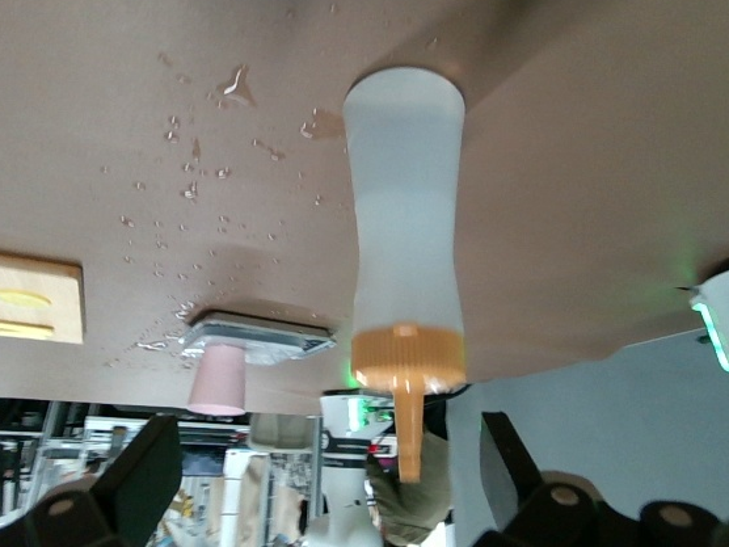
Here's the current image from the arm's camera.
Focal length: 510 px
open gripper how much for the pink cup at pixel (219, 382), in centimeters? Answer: About 6.8 centimeters.
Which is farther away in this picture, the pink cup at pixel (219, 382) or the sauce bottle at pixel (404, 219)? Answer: The pink cup.
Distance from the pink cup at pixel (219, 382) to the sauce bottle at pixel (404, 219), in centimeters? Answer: About 52.6 centimeters.
